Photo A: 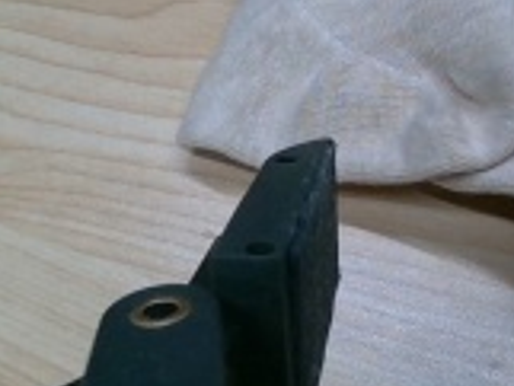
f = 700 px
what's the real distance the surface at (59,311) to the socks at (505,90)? Somewhere around 103 millimeters.
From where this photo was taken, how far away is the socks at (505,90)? The depth is 134 millimeters.
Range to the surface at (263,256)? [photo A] It's roughly 74 millimeters from the lens.
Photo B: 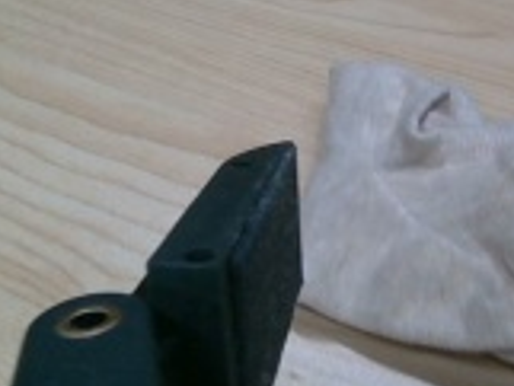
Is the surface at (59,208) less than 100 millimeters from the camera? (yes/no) no
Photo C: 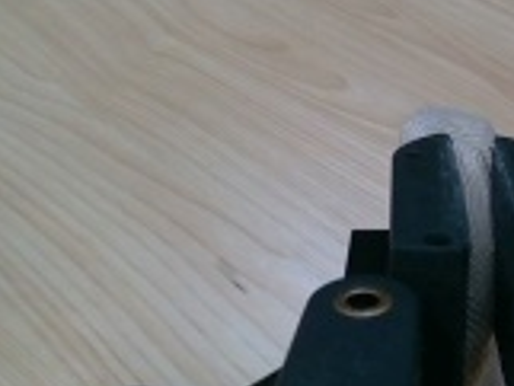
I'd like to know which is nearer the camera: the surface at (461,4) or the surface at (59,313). It looks like the surface at (59,313) is nearer.
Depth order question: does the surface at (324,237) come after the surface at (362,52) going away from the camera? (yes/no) no
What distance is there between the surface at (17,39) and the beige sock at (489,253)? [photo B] ~213 millimeters
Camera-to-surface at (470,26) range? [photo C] Its depth is about 366 millimeters.
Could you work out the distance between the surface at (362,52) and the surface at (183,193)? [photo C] Looks like 122 millimeters.
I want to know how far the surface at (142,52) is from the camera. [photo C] Close to 370 millimeters.
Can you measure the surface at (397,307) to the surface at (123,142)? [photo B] Estimated: 120 millimeters.
